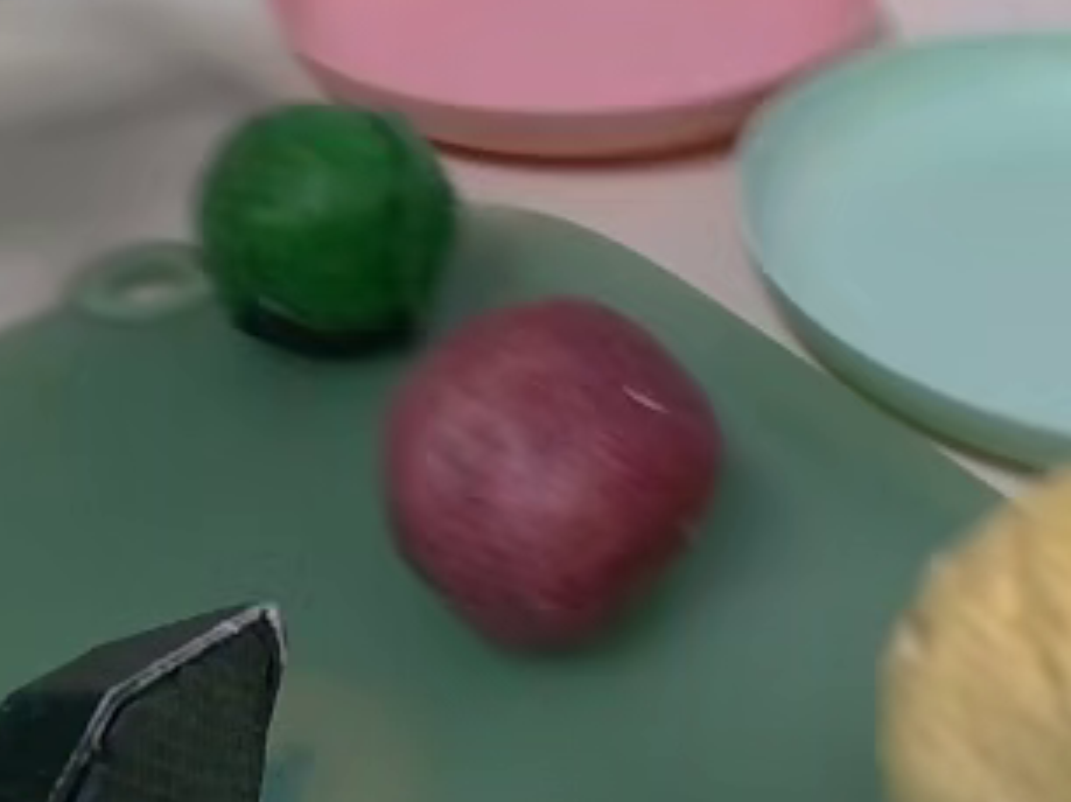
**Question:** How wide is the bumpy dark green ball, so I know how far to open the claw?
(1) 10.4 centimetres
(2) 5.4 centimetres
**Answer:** 2

